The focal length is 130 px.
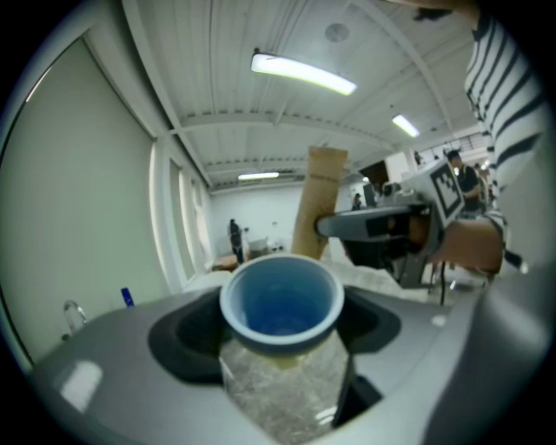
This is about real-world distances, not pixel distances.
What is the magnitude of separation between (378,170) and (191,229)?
6.212m

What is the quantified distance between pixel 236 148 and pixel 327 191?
10.158 ft

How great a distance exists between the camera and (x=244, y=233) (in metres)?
4.695

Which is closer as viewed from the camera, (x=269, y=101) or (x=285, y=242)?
(x=269, y=101)

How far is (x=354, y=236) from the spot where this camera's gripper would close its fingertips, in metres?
0.089

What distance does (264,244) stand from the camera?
7.670ft

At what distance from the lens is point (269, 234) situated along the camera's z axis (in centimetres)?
499.8

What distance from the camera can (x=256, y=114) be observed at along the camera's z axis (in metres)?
1.704

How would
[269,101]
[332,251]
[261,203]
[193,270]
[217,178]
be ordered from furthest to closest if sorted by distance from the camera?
[261,203], [217,178], [332,251], [193,270], [269,101]

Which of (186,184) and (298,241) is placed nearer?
(298,241)

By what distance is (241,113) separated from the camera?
5.352 ft

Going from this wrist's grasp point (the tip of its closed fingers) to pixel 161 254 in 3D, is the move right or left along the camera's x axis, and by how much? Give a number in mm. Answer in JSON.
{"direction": "left", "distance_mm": 1420}

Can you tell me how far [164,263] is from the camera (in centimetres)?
123.4

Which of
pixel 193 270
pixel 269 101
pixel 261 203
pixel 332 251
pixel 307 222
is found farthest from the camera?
pixel 261 203

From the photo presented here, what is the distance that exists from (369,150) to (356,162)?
2.777 feet

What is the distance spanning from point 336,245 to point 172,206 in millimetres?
3297

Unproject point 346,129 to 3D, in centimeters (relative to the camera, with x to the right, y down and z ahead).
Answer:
(141.5, -194.9, 224.9)

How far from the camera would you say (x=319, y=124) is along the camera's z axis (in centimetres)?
206.0

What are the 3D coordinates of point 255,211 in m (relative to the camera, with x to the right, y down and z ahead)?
(-0.877, -0.385, 4.827)

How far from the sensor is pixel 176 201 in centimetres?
196.4

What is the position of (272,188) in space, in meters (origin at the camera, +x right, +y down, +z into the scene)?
(-0.271, -1.328, 5.026)

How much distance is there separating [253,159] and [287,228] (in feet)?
9.572

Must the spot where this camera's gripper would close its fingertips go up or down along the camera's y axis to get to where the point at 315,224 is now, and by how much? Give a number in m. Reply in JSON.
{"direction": "up", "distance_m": 0.050}

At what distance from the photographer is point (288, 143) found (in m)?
2.846

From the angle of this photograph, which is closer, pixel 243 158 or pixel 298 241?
pixel 298 241

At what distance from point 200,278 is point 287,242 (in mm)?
3573

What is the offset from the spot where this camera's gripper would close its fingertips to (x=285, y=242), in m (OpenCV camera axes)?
(0.227, 0.756, 4.847)
